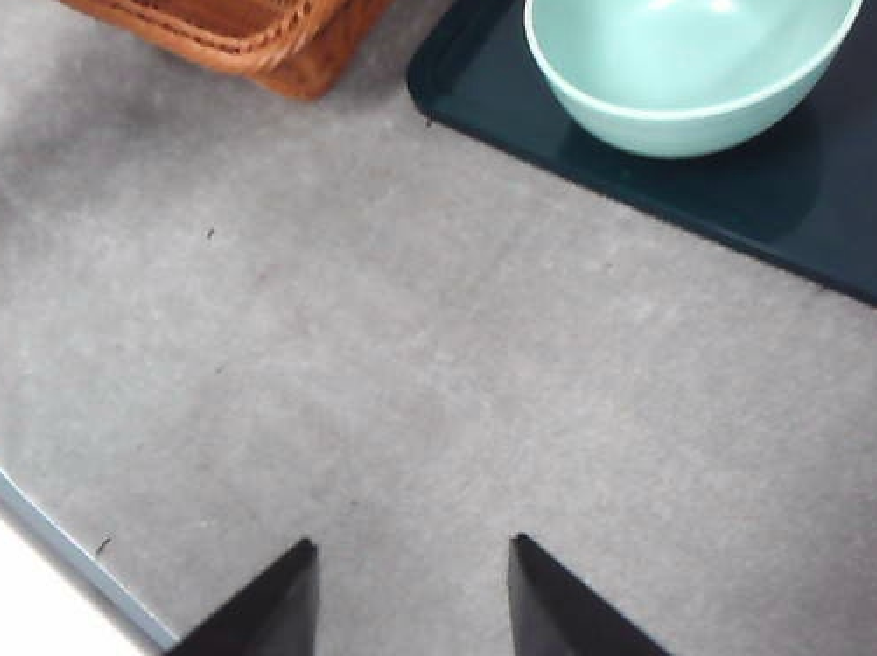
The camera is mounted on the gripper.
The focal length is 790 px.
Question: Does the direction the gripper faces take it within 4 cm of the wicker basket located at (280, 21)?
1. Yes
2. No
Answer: 2

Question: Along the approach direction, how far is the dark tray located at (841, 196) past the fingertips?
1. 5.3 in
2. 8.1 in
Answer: 2

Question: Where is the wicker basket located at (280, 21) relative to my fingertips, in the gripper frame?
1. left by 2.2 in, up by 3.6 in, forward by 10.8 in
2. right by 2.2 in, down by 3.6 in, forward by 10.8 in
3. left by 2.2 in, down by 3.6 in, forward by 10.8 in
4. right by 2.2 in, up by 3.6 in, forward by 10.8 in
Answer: 1

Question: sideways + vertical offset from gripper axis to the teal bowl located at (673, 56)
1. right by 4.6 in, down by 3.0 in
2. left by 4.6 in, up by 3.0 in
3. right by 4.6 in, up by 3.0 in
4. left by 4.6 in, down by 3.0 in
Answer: 3

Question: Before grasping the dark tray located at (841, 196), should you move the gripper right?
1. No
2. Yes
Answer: 2

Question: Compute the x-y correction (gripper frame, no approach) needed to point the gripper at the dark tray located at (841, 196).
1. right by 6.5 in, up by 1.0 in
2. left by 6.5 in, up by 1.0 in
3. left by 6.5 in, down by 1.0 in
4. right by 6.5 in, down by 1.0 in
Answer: 1

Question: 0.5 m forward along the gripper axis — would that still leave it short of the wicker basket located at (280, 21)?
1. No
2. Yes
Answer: 1

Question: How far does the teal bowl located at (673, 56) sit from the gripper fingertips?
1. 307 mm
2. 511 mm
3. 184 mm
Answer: 1

